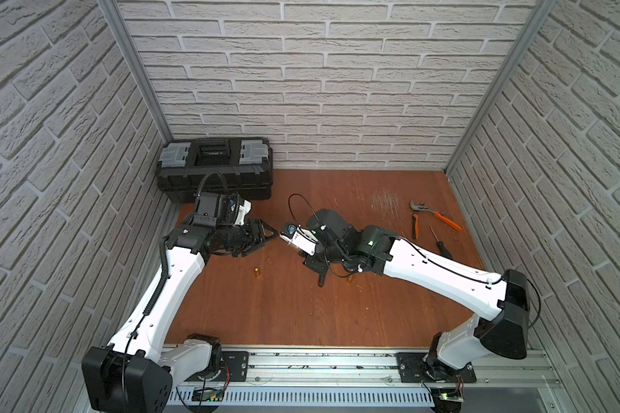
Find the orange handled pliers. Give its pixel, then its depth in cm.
(420, 207), 108.7 cm
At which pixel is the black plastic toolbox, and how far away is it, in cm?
(199, 169), 99.0 cm
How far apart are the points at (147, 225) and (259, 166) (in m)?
0.457
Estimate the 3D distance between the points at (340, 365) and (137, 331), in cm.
56.9
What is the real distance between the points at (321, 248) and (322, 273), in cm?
7.0
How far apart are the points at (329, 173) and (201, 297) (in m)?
0.702
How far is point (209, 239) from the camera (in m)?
0.537
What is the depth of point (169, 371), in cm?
46.0
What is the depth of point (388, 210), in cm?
109.9
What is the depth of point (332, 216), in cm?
54.3
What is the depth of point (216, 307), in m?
0.860
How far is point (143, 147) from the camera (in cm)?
97.1
